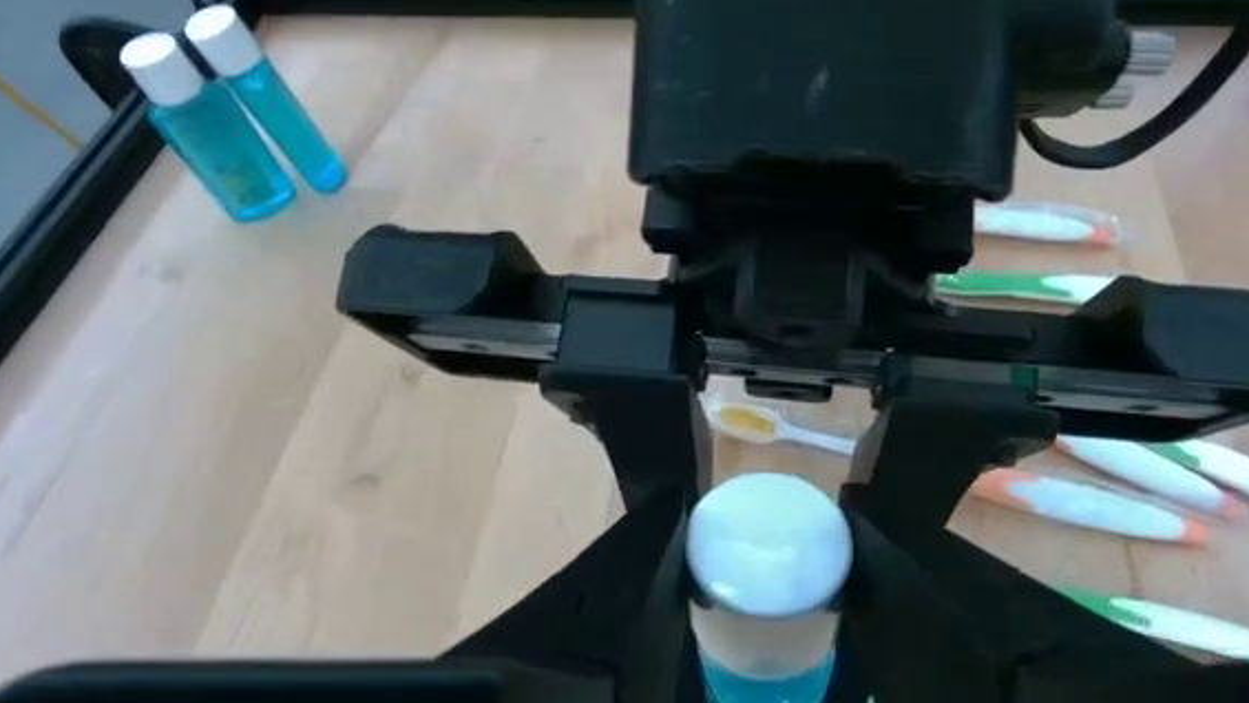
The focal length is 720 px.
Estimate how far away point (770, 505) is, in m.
0.097
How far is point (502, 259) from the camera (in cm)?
13.5
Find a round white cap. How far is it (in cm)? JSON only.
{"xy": [222, 36], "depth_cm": 30.5}
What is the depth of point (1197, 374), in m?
0.116
